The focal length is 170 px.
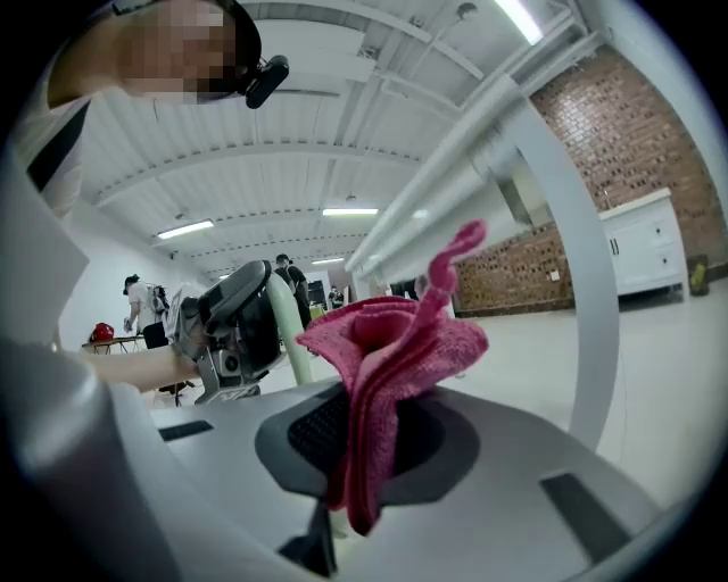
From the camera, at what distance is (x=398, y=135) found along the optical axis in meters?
2.05

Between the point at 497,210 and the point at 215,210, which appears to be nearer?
the point at 497,210

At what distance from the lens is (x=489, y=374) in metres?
0.82

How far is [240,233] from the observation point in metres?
3.54

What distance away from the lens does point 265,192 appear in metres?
2.60

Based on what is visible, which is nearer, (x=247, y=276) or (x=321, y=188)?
(x=247, y=276)

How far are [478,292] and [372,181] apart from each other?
108.72 inches

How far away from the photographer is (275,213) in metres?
3.28

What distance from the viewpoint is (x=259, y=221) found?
3.16 m

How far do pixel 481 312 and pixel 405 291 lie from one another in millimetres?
1227

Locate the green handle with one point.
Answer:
(289,331)

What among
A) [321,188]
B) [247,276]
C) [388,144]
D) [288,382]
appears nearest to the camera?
[247,276]

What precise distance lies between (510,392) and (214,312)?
3.441 feet

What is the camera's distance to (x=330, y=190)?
3.08 meters

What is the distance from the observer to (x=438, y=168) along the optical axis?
0.805 feet

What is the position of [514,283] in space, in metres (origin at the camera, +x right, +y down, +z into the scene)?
(1.868, -0.090, 1.805)

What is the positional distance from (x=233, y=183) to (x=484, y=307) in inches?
174.20

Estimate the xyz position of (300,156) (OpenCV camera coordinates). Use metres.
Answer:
(-0.934, -1.856, 1.919)
